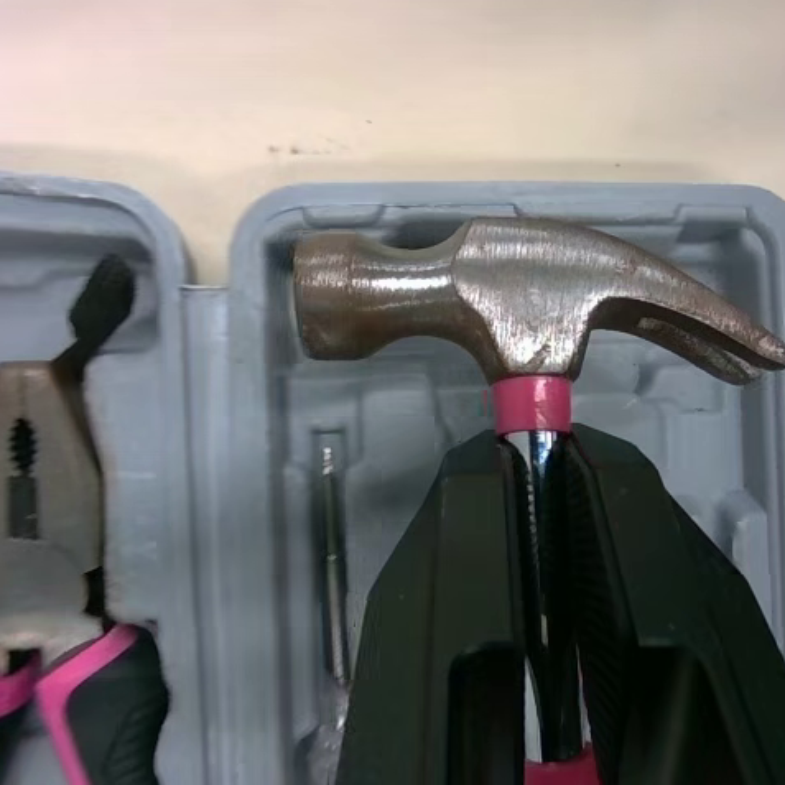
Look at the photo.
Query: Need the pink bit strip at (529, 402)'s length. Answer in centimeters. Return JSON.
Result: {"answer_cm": 1}
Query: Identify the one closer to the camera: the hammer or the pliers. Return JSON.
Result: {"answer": "hammer"}
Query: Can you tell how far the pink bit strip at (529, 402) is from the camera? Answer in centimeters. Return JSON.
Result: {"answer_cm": 10}
